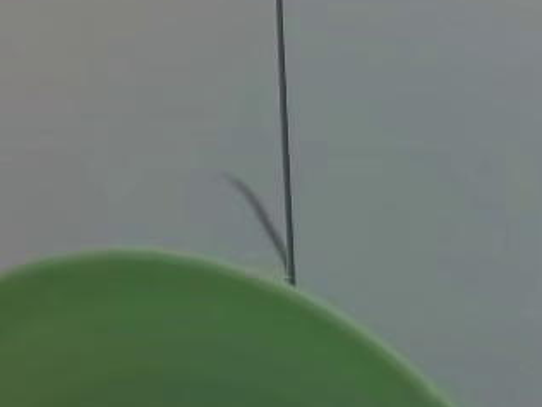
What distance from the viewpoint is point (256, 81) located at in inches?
21.76

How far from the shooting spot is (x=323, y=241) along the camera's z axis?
20.55 inches

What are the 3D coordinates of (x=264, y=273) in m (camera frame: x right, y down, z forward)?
(-0.003, 0.036, 0.529)

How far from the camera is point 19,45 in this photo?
610mm

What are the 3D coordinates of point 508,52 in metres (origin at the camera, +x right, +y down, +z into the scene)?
(0.115, -0.073, 0.502)

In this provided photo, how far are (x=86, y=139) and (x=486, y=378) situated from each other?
0.26 m

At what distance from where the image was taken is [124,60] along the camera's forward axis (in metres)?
0.58

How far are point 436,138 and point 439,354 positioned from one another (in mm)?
106

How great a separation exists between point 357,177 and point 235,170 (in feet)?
0.22

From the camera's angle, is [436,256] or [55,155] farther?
[55,155]

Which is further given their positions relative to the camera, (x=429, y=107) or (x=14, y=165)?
(x=14, y=165)

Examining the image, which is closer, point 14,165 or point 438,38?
point 438,38

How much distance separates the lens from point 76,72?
0.59 meters

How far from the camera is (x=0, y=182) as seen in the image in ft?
1.97

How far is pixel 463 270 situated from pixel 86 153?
0.728 ft

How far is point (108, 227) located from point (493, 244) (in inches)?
8.25

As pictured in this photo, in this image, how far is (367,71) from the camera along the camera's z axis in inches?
20.85

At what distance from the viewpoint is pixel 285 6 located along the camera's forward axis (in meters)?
0.56

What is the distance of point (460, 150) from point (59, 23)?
0.25 metres

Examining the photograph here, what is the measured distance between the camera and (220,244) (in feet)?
1.78

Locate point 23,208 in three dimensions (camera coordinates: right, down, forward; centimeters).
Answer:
(-13.8, 0.3, 59.3)
